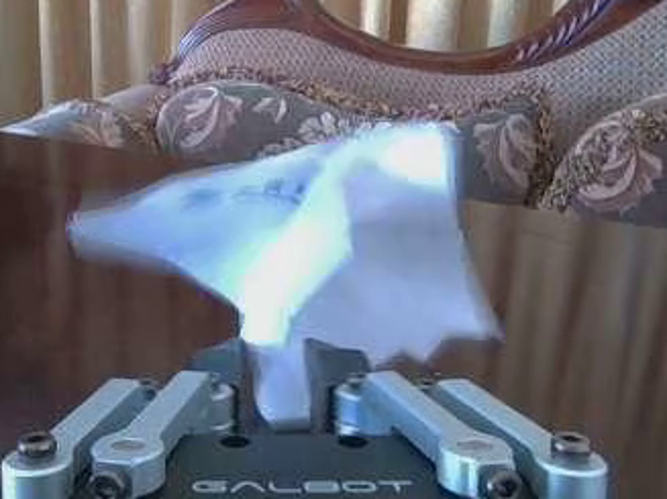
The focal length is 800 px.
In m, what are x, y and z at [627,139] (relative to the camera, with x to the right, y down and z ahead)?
(0.431, -0.166, 1.229)

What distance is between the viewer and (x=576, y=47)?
4.841 ft

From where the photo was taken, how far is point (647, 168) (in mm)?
1213

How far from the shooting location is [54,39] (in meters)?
2.391

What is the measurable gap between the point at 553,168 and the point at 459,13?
81.8cm

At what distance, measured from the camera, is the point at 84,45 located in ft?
7.861

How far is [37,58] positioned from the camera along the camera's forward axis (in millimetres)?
2456

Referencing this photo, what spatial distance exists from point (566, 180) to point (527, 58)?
331 millimetres

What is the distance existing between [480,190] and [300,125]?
32.6 centimetres

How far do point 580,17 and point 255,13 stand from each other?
62.7cm

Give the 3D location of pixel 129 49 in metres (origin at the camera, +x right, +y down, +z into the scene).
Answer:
(-0.624, -0.614, 2.361)

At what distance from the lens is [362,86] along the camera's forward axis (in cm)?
150.3

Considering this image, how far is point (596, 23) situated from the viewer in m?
1.459

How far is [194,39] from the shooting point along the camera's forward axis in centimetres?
168.0
